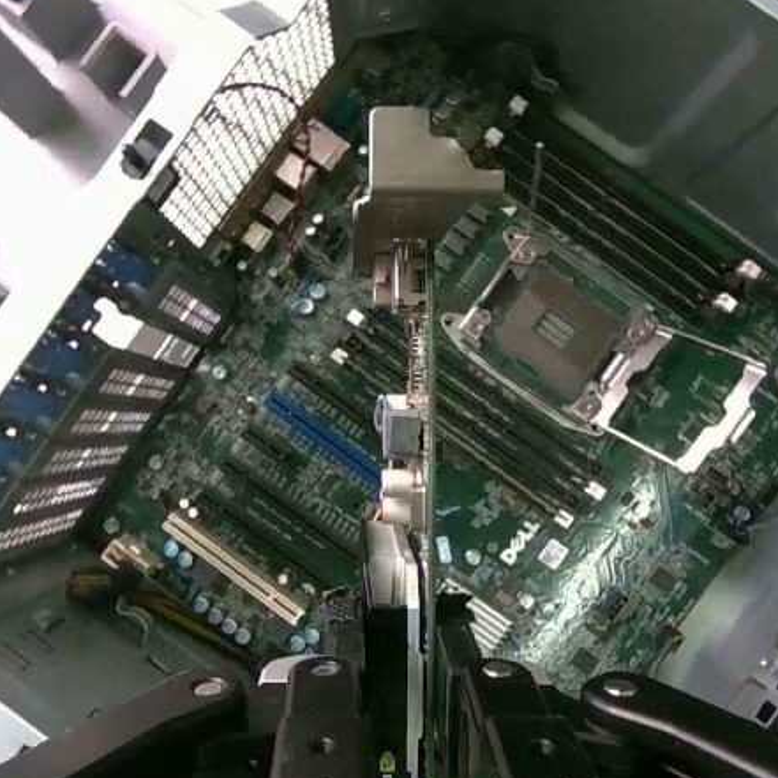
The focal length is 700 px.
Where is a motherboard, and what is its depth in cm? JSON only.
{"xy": [630, 408], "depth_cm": 36.0}
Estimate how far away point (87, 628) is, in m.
0.30
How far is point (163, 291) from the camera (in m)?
0.27
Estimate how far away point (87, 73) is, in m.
0.35
